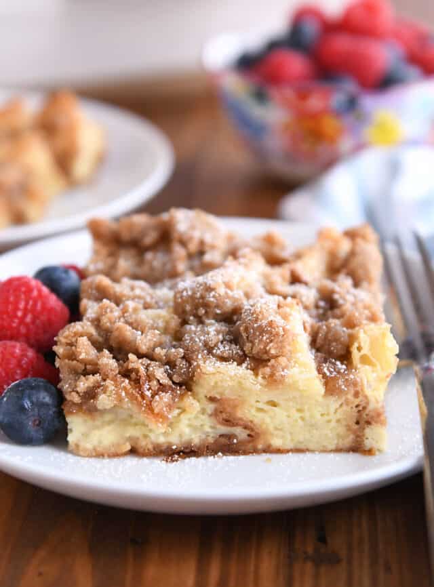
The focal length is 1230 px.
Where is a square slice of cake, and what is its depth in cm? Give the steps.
Position in the image: (226, 343)
Edge pixels: (57, 343), (394, 343)
Span in the image = 394 − 57 = 337 px
Physical span ≈ 7.6 cm
Distance = focal length × physical span ÷ span in the image = 1230 × 7.6 ÷ 337 = 27.7 cm
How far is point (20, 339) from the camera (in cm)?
29.3
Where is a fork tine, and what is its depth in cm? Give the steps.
Position in the image: (405, 299)
Edge pixels: (386, 246), (424, 358)
Span in the image = √((424 − 386)² + (358 − 246)²) = 118 px
Physical span ≈ 3.1 cm
Distance = focal length × physical span ÷ span in the image = 1230 × 3.1 ÷ 118 = 32.3 cm
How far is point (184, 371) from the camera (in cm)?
27.2
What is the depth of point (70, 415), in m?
0.270
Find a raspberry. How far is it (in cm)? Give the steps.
Position in the image: (354, 57)
Edge pixels: (317, 45), (387, 68)
Span in the image = √((387 − 317)² + (68 − 45)²) = 74 px
Physical span ≈ 2.6 cm
Distance = focal length × physical span ÷ span in the image = 1230 × 2.6 ÷ 74 = 43.2 cm
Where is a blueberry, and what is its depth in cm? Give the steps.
Position in the image: (62, 285)
Edge pixels: (45, 267), (79, 303)
Span in the image = √((79 − 45)² + (303 − 267)²) = 50 px
Physical span ≈ 1.2 cm
Distance = focal length × physical span ÷ span in the image = 1230 × 1.2 ÷ 50 = 29.5 cm
